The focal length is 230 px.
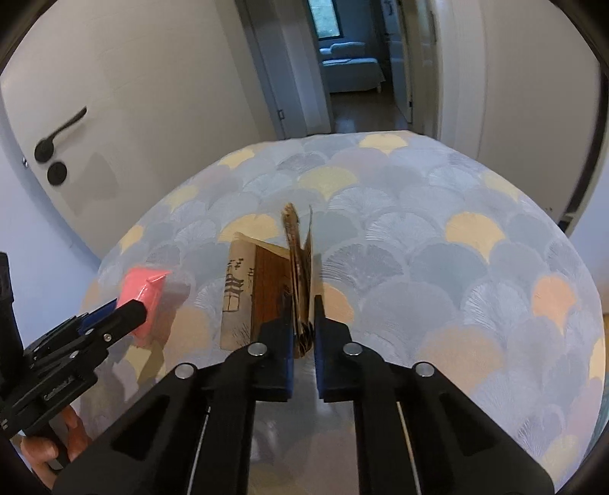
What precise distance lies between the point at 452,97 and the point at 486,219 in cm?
77.6

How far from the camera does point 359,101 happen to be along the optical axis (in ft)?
8.734

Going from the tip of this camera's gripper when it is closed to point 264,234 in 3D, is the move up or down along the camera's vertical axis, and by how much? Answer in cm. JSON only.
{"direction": "up", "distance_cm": 4.8}

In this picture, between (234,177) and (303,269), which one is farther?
(234,177)

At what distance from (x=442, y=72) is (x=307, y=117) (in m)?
1.684

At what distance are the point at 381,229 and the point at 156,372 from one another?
0.210 meters

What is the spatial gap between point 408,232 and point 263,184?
158 millimetres

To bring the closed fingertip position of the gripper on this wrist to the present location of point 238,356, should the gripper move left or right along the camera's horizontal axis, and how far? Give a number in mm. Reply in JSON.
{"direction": "left", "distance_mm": 24}

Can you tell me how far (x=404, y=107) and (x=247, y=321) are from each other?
262.9 cm

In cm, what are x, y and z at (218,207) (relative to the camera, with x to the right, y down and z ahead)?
(-9.3, -4.3, 24.1)

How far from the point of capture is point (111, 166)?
39.3 cm

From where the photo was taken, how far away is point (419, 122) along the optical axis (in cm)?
174.0

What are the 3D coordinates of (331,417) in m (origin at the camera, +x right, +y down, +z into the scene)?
(0.015, 0.093, 0.103)

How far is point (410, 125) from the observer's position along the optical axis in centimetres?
195.3

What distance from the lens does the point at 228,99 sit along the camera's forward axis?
2.379ft

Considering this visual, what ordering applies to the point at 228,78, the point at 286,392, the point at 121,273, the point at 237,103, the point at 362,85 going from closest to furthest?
the point at 286,392, the point at 121,273, the point at 228,78, the point at 237,103, the point at 362,85

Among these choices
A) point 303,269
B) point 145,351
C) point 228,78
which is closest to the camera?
point 303,269

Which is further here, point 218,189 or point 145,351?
point 218,189

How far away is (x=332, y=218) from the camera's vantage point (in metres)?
0.193

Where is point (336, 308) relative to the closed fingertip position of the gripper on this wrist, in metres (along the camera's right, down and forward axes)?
(0.019, 0.002, 0.015)

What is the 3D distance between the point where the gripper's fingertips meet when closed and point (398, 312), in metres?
0.057

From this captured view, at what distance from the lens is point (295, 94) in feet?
6.039

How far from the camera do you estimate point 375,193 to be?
200 millimetres

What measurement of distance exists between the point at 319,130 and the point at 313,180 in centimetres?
219.5

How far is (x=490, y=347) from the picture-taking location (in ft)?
0.325

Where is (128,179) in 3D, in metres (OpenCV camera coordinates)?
(-0.440, -0.170, 0.450)

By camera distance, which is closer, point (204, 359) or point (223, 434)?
point (223, 434)
